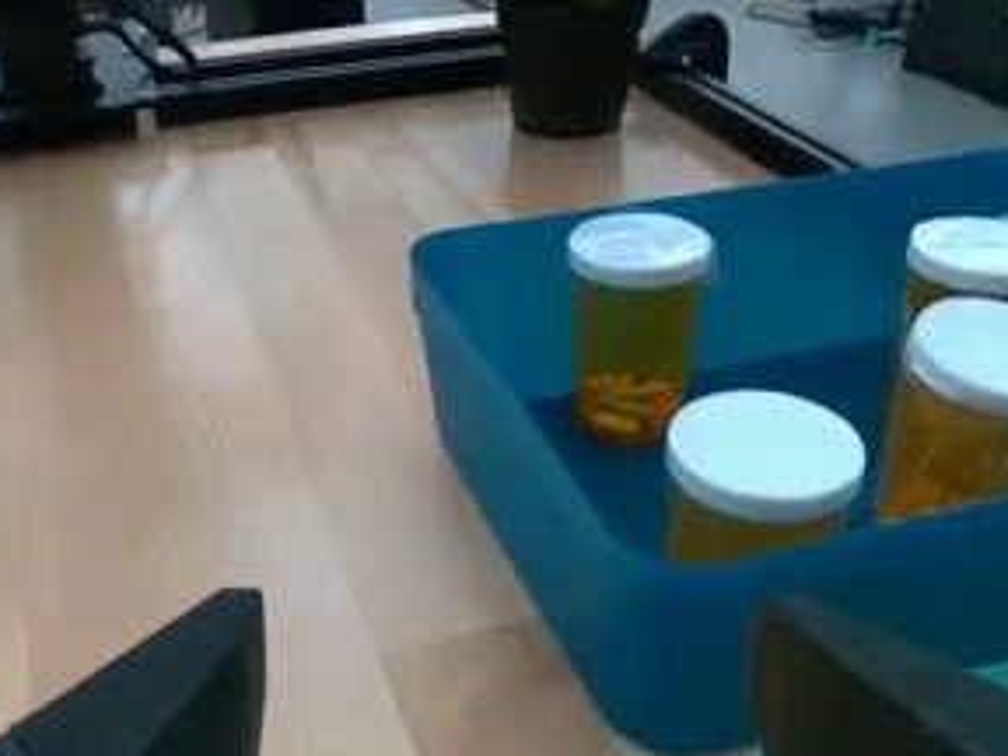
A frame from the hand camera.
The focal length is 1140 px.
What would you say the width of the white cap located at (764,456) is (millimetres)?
43 mm
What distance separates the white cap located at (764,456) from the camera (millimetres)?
255 mm
